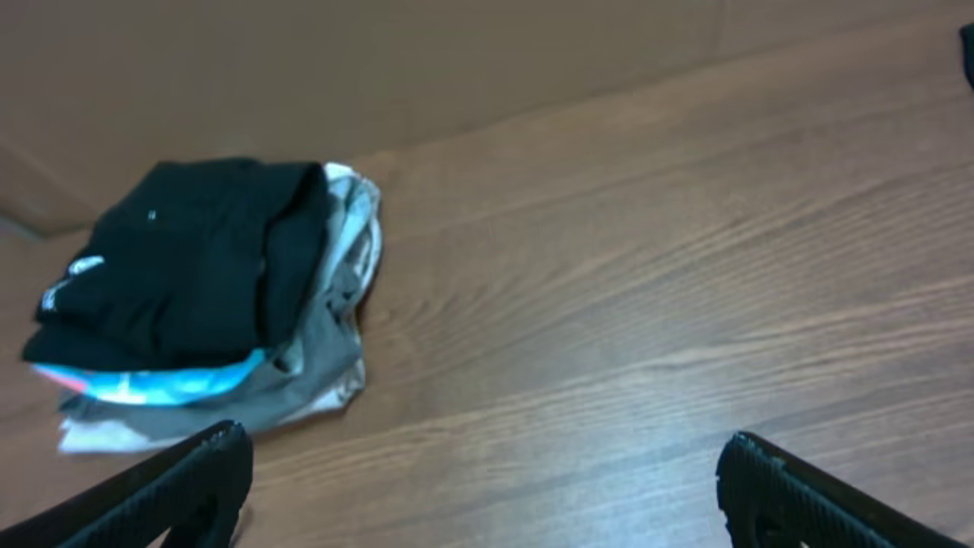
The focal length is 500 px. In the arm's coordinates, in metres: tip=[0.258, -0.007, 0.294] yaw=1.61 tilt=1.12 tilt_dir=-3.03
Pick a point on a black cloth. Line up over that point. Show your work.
Black cloth: pixel (201, 253)
Where the gripper would land: below the image
Gap right in the image ≈ -0.258 m
Gap up in the image ≈ 0.224 m
Image right, in the arm's axes = (cos(yaw), sin(yaw)) = (cos(1.61), sin(1.61)) = (-0.039, 0.999)
Image up, in the arm's axes = (-sin(yaw), cos(yaw)) = (-0.999, -0.039)
Move = gap right · image right + gap up · image up = -0.258 · (-0.039, 0.999) + 0.224 · (-0.999, -0.039) = (-0.214, -0.266) m
New position = tip + move = (0.258, -0.007) + (-0.214, -0.266) = (0.044, -0.273) m
Length of the move = √((-0.214)² + (-0.266)²) = 0.341 m
Lined up to begin with (within 0.02 m)? 0.341 ≥ 0.02, so no
